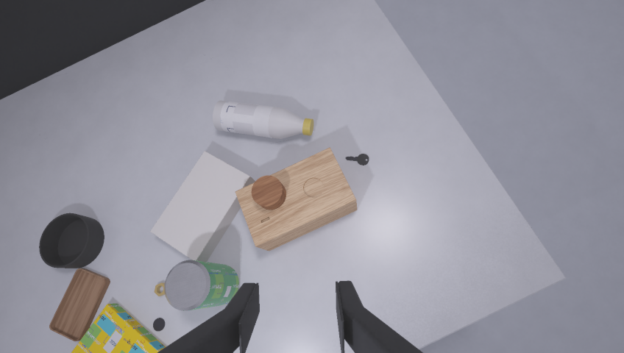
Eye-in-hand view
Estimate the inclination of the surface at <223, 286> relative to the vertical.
0 deg

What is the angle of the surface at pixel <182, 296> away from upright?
90 deg

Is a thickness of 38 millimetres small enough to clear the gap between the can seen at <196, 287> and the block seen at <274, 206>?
yes

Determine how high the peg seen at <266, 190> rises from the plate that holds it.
27 millimetres

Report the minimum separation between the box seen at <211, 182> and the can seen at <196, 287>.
13 millimetres

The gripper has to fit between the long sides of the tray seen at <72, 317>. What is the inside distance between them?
61 millimetres

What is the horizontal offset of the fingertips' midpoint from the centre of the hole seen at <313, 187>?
150 millimetres

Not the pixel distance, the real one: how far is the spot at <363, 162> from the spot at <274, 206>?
188 millimetres

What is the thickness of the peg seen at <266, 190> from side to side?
47 millimetres

